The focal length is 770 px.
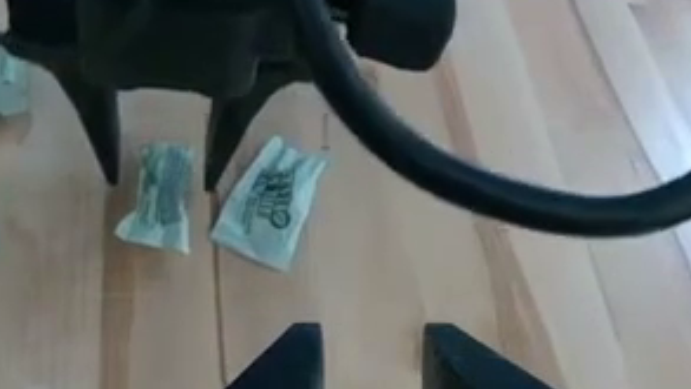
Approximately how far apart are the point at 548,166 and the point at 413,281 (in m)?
0.107

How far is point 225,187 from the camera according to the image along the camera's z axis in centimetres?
33.0

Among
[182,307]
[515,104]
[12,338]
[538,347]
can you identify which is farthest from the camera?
[515,104]

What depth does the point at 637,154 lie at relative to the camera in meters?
0.410

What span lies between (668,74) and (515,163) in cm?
13.7

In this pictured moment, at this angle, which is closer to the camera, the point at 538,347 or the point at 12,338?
the point at 12,338

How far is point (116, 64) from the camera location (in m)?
0.206

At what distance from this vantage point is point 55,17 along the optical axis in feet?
0.814

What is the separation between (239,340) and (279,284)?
3.0cm

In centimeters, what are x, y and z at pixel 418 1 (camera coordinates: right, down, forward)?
(2.4, -6.4, 25.8)

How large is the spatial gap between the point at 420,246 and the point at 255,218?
74mm

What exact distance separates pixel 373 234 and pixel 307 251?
0.032 meters

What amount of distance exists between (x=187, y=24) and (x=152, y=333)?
13.3cm

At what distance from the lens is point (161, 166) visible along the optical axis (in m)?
0.320

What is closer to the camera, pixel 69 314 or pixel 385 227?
pixel 69 314

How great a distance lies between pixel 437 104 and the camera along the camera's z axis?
1.285 feet

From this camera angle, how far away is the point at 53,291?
0.928ft

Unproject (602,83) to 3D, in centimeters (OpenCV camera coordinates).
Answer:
(14.2, -6.1, 43.5)

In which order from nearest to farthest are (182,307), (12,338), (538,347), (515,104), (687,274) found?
(12,338), (182,307), (538,347), (687,274), (515,104)

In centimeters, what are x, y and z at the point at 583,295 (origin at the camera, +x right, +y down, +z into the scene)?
(10.7, 4.6, 34.7)

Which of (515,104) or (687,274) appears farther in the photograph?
(515,104)

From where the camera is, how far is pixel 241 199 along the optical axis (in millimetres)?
324

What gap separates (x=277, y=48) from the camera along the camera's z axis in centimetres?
20.8
